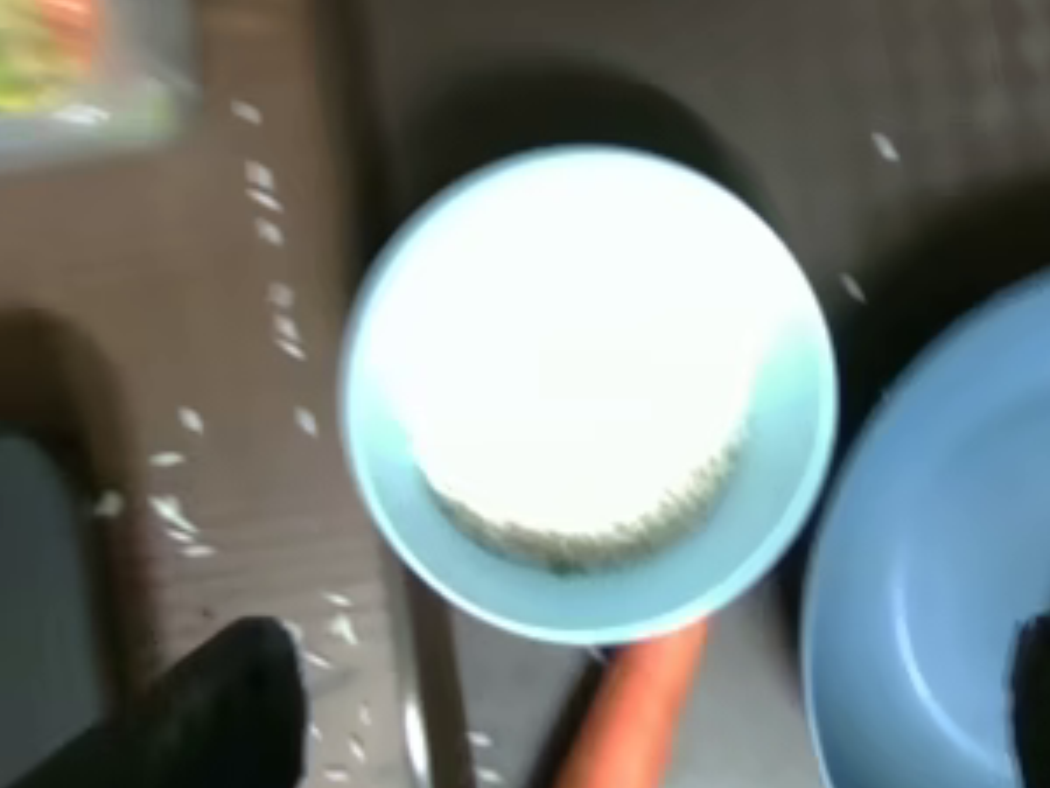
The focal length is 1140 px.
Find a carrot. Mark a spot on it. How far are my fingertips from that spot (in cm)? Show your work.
Where the fingertips would meet: at (648, 670), depth ≈ 9.5 cm
Carrot: at (617, 761), depth ≈ 30.5 cm
Forward = object depth − fingertip depth = 30.5 − 9.5 = 21.0 cm
Right of the fingertips ≈ -1.0 cm
Down from the fingertips ≈ 9.9 cm
Total distance = √(forward² + right² + down²) = √(21.0² + (-1.0)² + 9.9²) = 23.2 cm
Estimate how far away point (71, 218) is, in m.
0.31
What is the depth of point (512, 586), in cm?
29.6
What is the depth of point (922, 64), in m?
0.34
